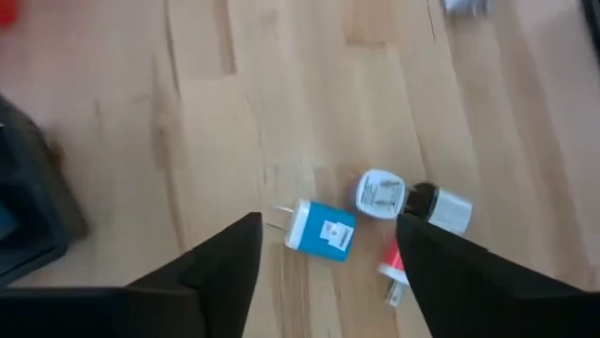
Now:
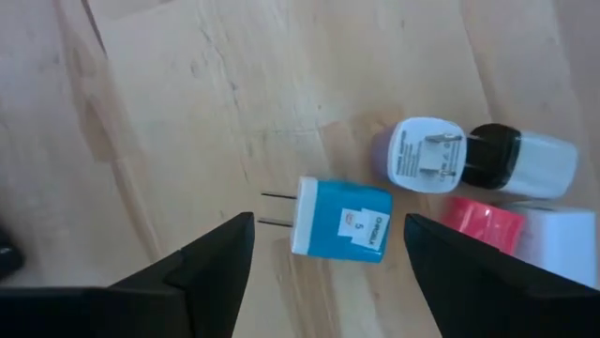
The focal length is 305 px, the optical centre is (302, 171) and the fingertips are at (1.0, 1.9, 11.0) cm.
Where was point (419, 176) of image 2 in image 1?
[375, 206]
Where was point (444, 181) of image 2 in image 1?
[390, 211]
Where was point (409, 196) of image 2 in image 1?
[367, 218]
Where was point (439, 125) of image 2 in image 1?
[389, 175]
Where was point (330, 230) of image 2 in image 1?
[315, 234]
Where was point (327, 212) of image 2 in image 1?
[314, 221]
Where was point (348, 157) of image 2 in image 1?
[330, 190]
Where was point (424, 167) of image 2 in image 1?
[378, 200]
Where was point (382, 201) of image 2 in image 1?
[350, 218]
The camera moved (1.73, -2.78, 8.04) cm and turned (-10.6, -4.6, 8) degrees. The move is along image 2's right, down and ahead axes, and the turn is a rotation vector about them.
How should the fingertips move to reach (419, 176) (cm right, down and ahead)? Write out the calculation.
In image 1: (375, 206)
Lens distortion: small
With the camera's turn undone = (375, 206) rotated by (10.6, 4.6, -8) degrees = (402, 137)
Disparity in y = 137 - 176 = -39 px
Pixels from centre = 137 - 171 = -34 px
Depth = (focal length * move down - pixels from centre * move ahead) / disparity = (305 * (-2.78) - (-34) * 8.04) / (-39) = (-847.9 - (-273.36)) / (-39) = -574.54 / (-39) = 14.7 cm
Right of the camera = (x - centre x) * depth / focal length = (419 - 302) * 14.7 / 305 = 5.6 cm
Down from the camera = (y - centre y) * depth / focal length = (176 - 171) * 14.7 / 305 = 0.2 cm
From the fingertips = (right, down, depth) - fingertips = (5.6, 0.2, 14.7) - (1.0, 1.9, 11.0) = (4.6, -1.7, 3.7) cm
Between the fingers? no
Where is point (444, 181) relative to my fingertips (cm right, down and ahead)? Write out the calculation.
In image 1: (390, 211)
Lens distortion: small
With the camera's turn undone = (390, 211) rotated by (10.6, 4.6, -8) degrees = (418, 140)
Disparity in y = 140 - 181 = -41 px
Pixels from centre = 140 - 171 = -31 px
Depth = (focal length * move down - pixels from centre * move ahead) / disparity = (305 * (-2.78) - (-31) * 8.04) / (-41) = (-847.9 - (-249.24)) / (-41) = -598.66 / (-41) = 14.6 cm
Right of the camera = (x - centre x) * depth / focal length = (444 - 302) * 14.6 / 305 = 6.8 cm
Down from the camera = (y - centre y) * depth / focal length = (181 - 171) * 14.6 / 305 = 0.5 cm
From the fingertips = (right, down, depth) - fingertips = (6.8, 0.5, 14.6) - (1.0, 1.9, 11.0) = (5.8, -1.4, 3.6) cm
Between the fingers? no
